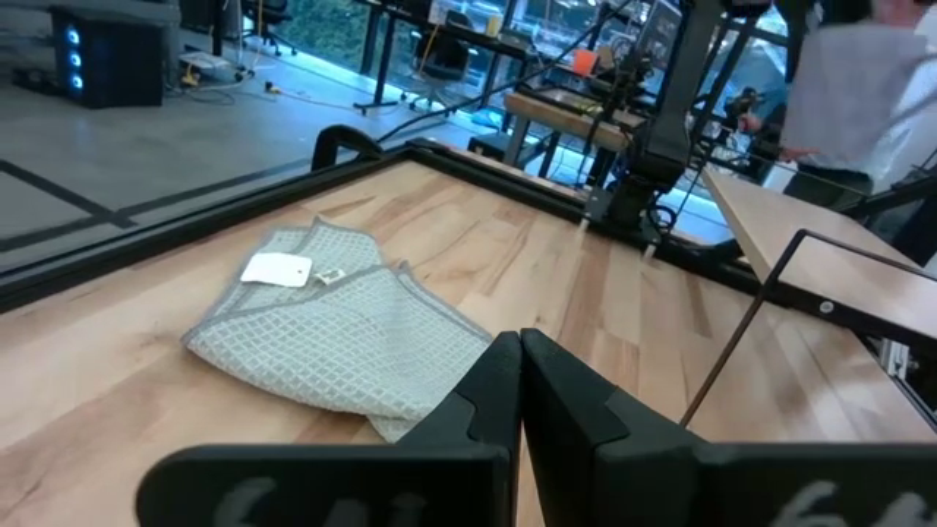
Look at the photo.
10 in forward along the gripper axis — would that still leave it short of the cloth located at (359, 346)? no
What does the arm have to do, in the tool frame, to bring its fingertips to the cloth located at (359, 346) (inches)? You'd move 3.4 in to the left, 4.0 in down and 7.2 in forward.
